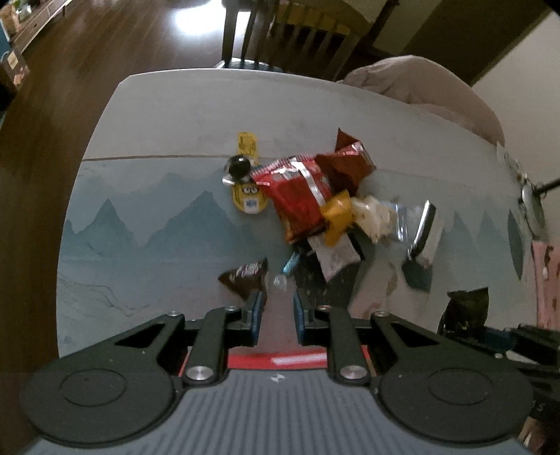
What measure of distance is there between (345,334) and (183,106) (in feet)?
1.268

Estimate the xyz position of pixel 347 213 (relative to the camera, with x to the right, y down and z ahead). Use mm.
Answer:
(85, -26, 310)

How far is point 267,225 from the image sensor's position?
33.3 cm

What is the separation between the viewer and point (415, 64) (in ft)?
1.789

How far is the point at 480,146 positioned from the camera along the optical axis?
525 millimetres

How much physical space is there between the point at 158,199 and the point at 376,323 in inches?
11.72

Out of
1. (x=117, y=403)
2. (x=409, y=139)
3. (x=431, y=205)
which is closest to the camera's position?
(x=117, y=403)

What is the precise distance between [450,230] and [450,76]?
0.508m

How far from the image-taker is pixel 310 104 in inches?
15.78

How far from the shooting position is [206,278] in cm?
29.9

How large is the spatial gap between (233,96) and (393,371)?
0.416m

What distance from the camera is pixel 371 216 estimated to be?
0.308 metres

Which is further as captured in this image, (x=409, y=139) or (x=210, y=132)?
(x=409, y=139)

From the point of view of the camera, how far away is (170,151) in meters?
0.326

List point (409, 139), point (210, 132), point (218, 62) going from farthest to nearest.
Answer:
point (218, 62)
point (409, 139)
point (210, 132)

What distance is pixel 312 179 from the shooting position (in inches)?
12.95

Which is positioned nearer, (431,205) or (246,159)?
(246,159)

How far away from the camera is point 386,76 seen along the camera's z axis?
610 mm

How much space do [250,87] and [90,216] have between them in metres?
0.313

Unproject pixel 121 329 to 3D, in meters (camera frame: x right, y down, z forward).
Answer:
(-0.184, 0.112, 0.258)

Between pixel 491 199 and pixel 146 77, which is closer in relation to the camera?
pixel 146 77

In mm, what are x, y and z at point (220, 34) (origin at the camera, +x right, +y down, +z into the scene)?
(-383, -1378, 1384)

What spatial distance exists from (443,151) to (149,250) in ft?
1.891
